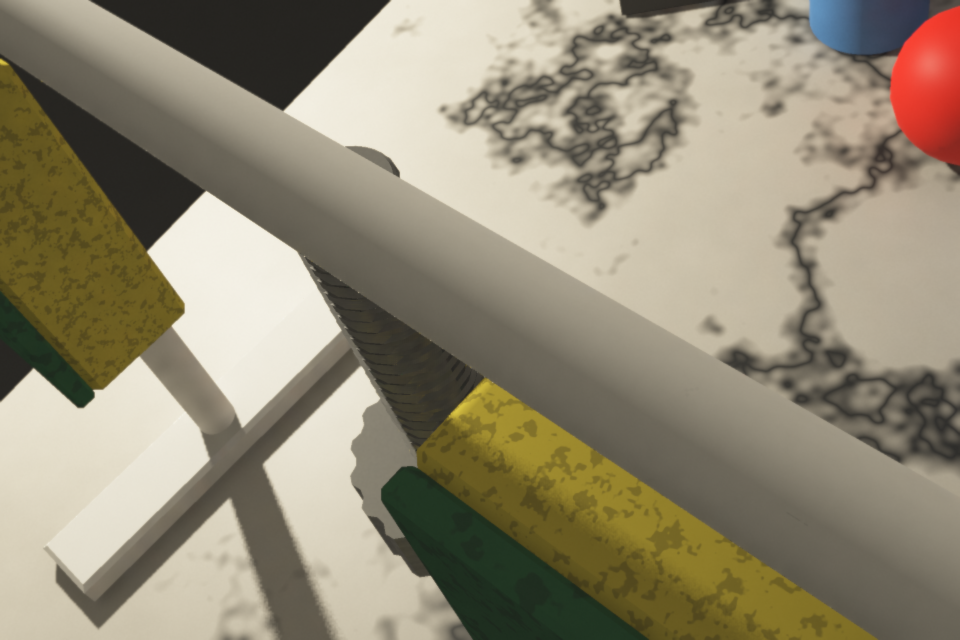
Q: Report the point-to-point distance between pixel 272,338 and pixel 20,191.
Options: 31 centimetres | 22 centimetres
A: 22 centimetres
Q: What's the distance from my viewpoint to pixel 153,338?
Options: 68 centimetres | 22 centimetres | 32 centimetres | 46 centimetres
A: 32 centimetres
Q: What's the z-distance of pixel 272,338 from the camera?
Options: 26 centimetres | 48 centimetres | 14 centimetres | 89 centimetres
A: 48 centimetres
Q: Estimate how far from the lens pixel 153,510 is.
Options: 44 centimetres | 88 centimetres
A: 44 centimetres
Q: Based on this photo, what's the distance between pixel 153,338 and pixel 629,604?
Options: 21 centimetres | 10 centimetres
A: 21 centimetres
